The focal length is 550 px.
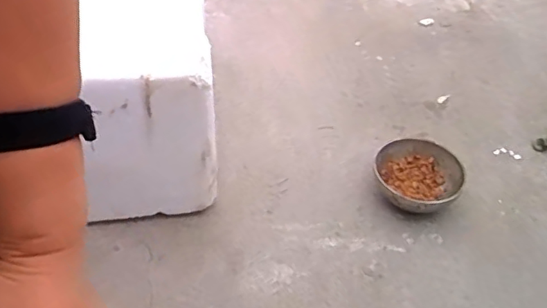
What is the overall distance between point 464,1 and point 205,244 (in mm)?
874

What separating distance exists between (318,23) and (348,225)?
1.795ft

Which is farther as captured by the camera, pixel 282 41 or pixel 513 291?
pixel 282 41

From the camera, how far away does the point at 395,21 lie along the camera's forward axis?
121.3cm

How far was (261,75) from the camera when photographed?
105.9 cm

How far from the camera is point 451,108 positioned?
39.35 inches

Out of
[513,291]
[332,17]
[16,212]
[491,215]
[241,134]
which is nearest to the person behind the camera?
[16,212]

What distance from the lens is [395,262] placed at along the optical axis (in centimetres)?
77.2

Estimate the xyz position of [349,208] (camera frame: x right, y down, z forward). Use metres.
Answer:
(0.115, 0.083, 0.838)

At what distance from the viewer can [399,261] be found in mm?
774

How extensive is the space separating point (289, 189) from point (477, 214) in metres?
0.286

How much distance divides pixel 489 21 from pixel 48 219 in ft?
3.708

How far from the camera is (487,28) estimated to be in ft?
3.890

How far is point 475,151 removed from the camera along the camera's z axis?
0.910m

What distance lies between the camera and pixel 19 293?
0.973 feet

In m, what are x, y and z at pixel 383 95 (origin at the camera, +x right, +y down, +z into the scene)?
(0.209, -0.111, 1.042)

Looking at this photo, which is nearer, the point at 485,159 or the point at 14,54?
the point at 14,54

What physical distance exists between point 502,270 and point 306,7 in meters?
0.722

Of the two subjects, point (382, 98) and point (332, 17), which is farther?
point (332, 17)

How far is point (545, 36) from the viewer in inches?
44.58

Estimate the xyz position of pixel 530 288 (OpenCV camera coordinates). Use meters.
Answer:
(0.345, 0.180, 0.741)

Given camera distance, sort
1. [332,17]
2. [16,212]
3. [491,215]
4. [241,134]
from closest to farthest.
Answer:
[16,212] < [491,215] < [241,134] < [332,17]

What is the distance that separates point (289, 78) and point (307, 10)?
0.840 feet
